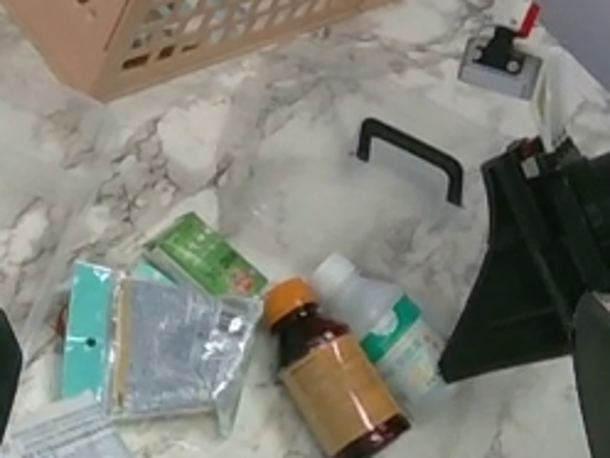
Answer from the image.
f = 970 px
| Euclidean distance the bottle at pixel 348,407 to the orange cap at pixel 289,294 | 68mm |
| measured depth of the bottle at pixel 348,407 | 475mm |
| the bottle at pixel 348,407 real width | 42mm |
| the bottle at pixel 348,407 span | 100mm |
